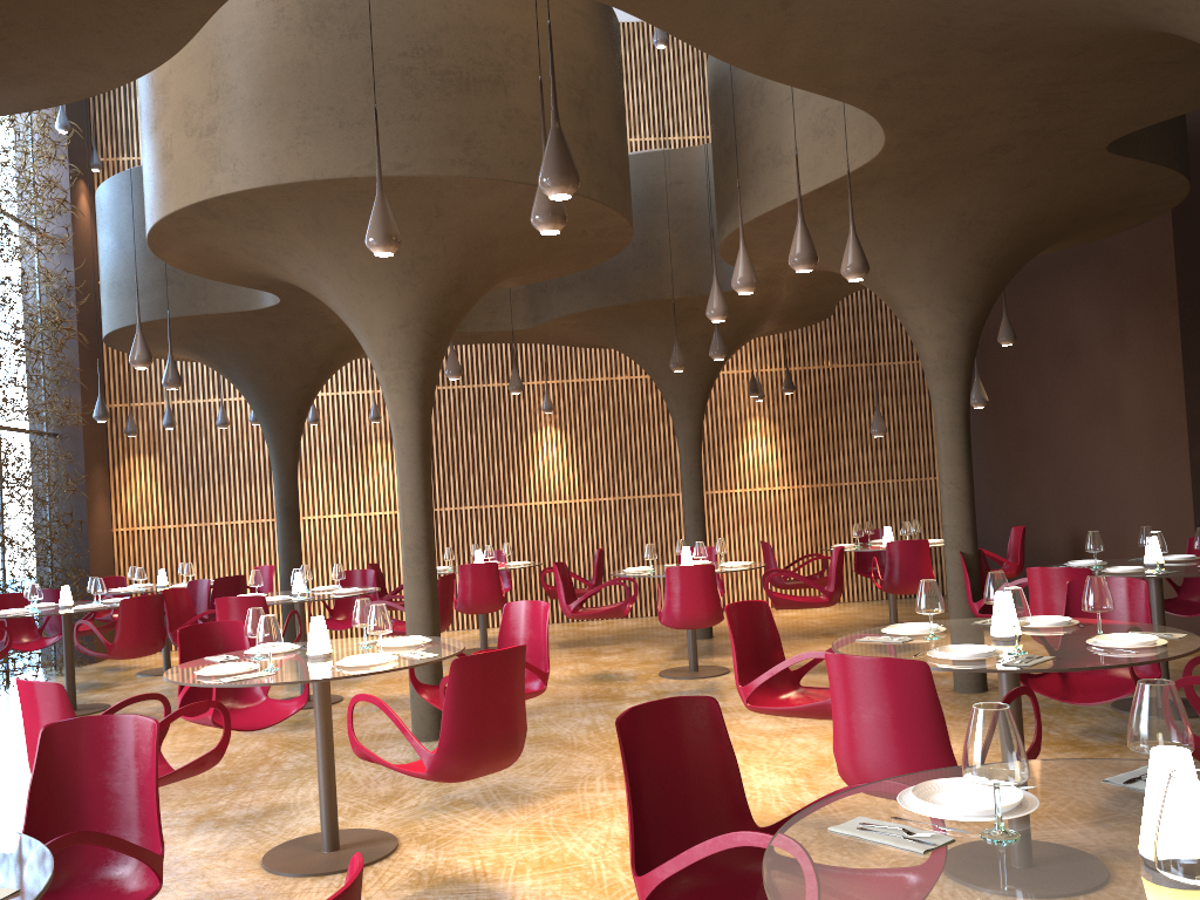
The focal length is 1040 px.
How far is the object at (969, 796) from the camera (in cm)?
256.4
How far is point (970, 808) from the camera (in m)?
2.56
